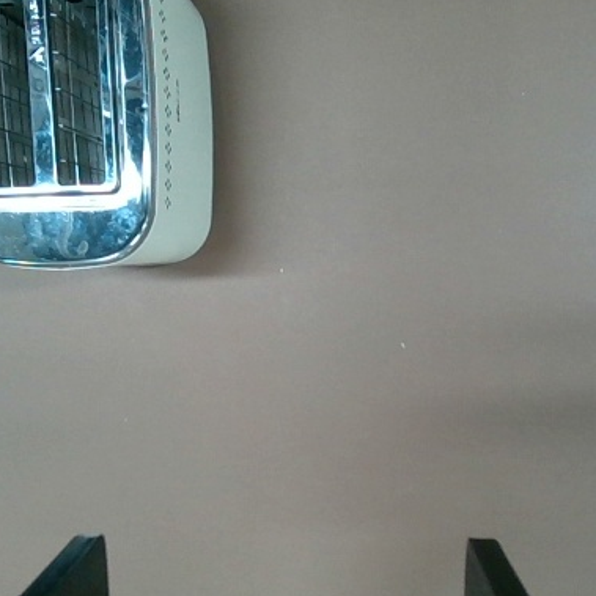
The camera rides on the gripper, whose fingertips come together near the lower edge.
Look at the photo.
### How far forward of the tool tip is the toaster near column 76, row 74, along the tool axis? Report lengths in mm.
315 mm

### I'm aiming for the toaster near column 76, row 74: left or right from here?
left

